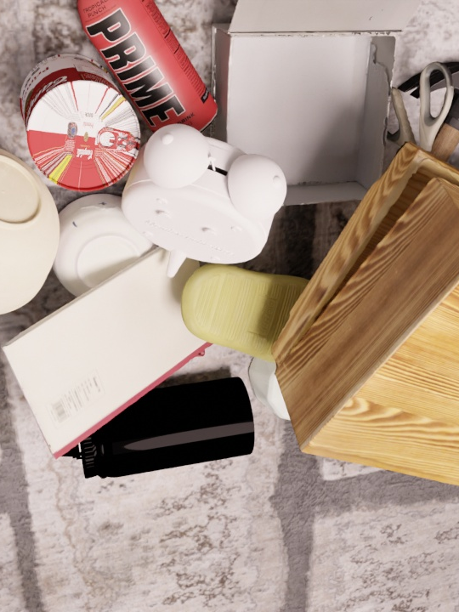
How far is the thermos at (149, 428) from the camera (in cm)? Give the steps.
Edge pixels: (66, 454), (253, 422)
Physical size parallel to the image plane ≈ 20.2 cm
Size in the image = √((253 - 66)² + (454 - 422)²) = 190 px
Focal length ≈ 780 px
Distance = focal length × physical size / size in the image = 780 × 20.2 / 190 = 82.9 cm
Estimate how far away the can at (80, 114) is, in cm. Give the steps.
Edge pixels: (80, 55), (80, 191)
Physical size parallel to the image plane ≈ 11.3 cm
Size in the image = 191 - 55 = 136 px
Distance = focal length × physical size / size in the image = 780 × 11.3 / 136 = 64.8 cm
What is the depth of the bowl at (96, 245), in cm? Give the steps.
Edge pixels: (53, 269), (127, 220)
Physical size parallel to the image plane ≈ 8.4 cm
Size in the image = √((127 - 53)² + (269 - 220)²) = 89 px
Distance = focal length × physical size / size in the image = 780 × 8.4 / 89 = 73.6 cm
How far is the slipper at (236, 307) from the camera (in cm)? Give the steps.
Edge pixels: (184, 286), (287, 320)
Physical size parallel to the image plane ≈ 11.0 cm
Size in the image = √((287 - 184)² + (320 - 286)²) = 108 px
Distance = focal length × physical size / size in the image = 780 × 11.0 / 108 = 79.4 cm
